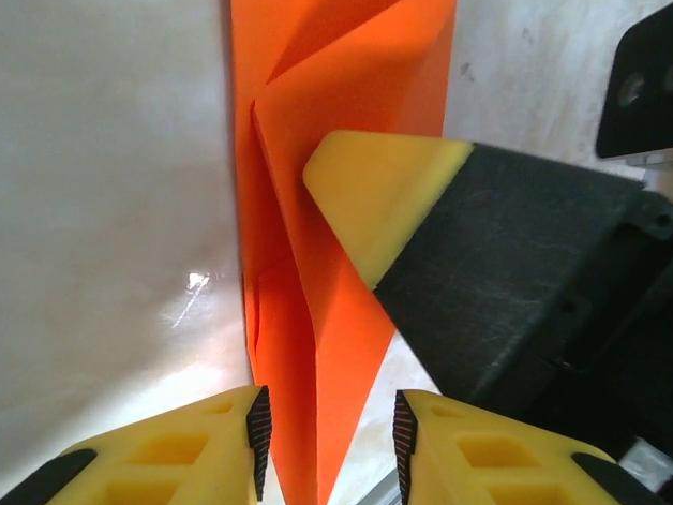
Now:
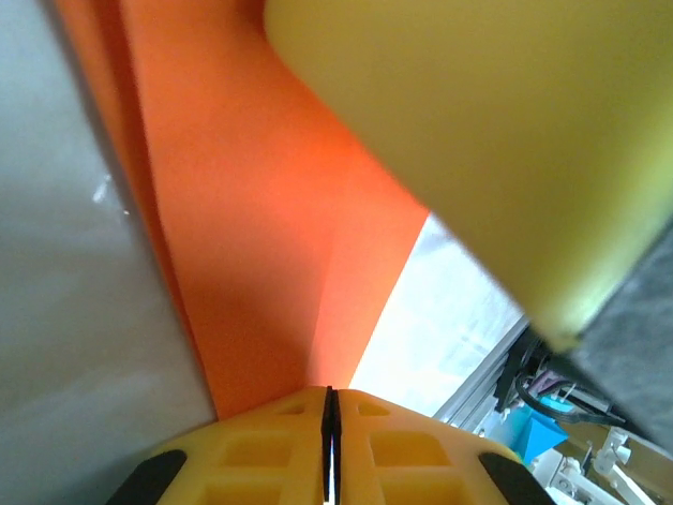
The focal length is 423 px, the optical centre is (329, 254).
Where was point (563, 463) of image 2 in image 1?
out of view
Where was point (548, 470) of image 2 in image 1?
out of view
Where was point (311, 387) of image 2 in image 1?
on the gripper
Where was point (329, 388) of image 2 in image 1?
on the gripper
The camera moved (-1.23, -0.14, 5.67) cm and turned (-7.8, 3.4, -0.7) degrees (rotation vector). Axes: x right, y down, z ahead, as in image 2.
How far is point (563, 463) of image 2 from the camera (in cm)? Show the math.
In image 1: out of view, so can't triangulate
Depth ~ 113.9 cm
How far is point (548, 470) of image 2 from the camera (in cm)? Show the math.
In image 1: out of view, so can't triangulate
Depth ~ 112.7 cm
